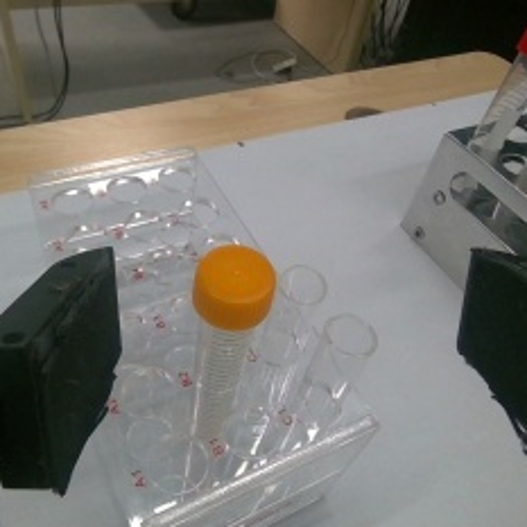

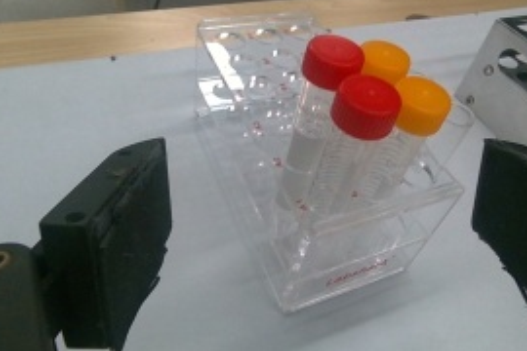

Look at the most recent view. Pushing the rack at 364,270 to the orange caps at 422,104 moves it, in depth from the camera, closer
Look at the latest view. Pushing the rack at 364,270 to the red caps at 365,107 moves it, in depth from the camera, closer
